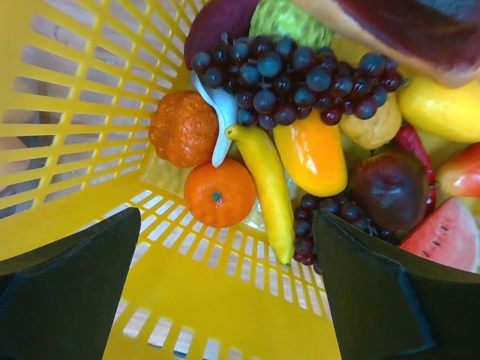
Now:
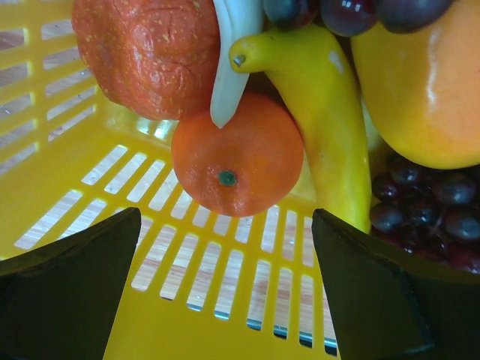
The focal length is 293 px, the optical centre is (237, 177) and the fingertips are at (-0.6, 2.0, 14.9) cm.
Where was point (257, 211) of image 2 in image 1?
[231, 220]
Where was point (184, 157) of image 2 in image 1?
[194, 186]
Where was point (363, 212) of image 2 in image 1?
[289, 225]
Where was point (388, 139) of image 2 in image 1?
[295, 180]
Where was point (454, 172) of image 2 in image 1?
[327, 198]
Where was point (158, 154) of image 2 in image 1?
[170, 197]
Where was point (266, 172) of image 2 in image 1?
[236, 194]
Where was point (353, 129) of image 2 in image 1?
[279, 177]
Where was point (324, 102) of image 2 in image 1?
[264, 161]
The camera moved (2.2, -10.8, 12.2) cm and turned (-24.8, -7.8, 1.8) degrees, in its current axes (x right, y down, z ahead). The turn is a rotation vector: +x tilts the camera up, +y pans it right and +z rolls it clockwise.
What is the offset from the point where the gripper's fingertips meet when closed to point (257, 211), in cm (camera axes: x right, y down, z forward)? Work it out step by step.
Same point in image 1: (231, 220)
Lens distortion: small
With the camera's turn undone = (231, 220) rotated by (24.8, 7.8, -1.8) degrees = (271, 90)
Shift in y = 90 − 211 = -121 px
Pixels from centre = 90 − 177 = -87 px
Depth = (focal length × move down − pixels from centre × move ahead) / shift = (293 × (-10.8) − (-87) × 12.2) / (-121) = (-3164.4 − (-1061.4)) / (-121) = -2103 / (-121) = 17.4 cm
Right of the camera = (x − centre x) × depth / focal length = (257 − 237) × 17.4 / 293 = 1.2 cm
Down from the camera = (y − centre y) × depth / focal length = (211 − 177) × 17.4 / 293 = 2.0 cm
Offset = (right, down, depth) − fingertips = (1.2, 2.0, 17.4) − (-0.6, 2.0, 14.9) = (1.8, 0.0, 2.5) cm
Between the fingers? no
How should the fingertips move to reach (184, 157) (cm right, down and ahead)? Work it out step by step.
Same point in image 1: (194, 186)
Lens distortion: small
With the camera's turn undone = (194, 186) rotated by (24.8, 7.8, -1.8) degrees = (231, 54)
Shift in y = 54 − 157 = -103 px
Pixels from centre = 54 − 177 = -123 px
Depth = (focal length × move down − pixels from centre × move ahead) / shift = (293 × (-10.8) − (-123) × 12.2) / (-103) = (-3164.4 − (-1500.6)) / (-103) = -1663.8 / (-103) = 16.2 cm
Right of the camera = (x − centre x) × depth / focal length = (184 − 237) × 16.2 / 293 = -2.9 cm
Down from the camera = (y − centre y) × depth / focal length = (157 − 177) × 16.2 / 293 = -1.1 cm
Offset = (right, down, depth) − fingertips = (-2.9, -1.1, 16.2) − (-0.6, 2.0, 14.9) = (-2.3, -3.1, 1.3) cm
Between the fingers? no
